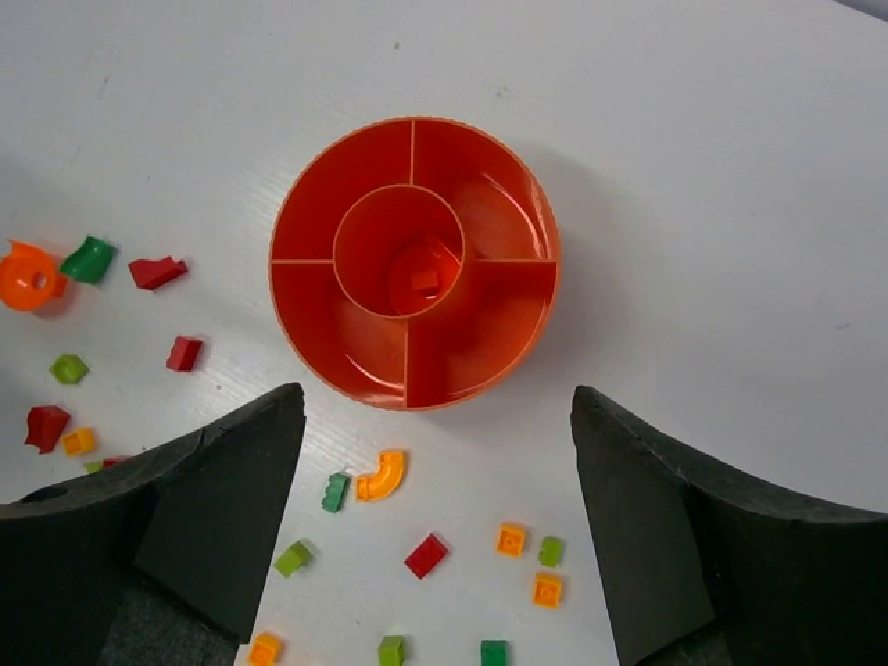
Q1. Answer true or false: in the wrist camera view, the gripper is to the right of the central cup.
A1. true

Q2. In an image editor, if I drag the central cup horizontally until it overlaps the gripper, which direction, right or left, do I drag?
A2. right

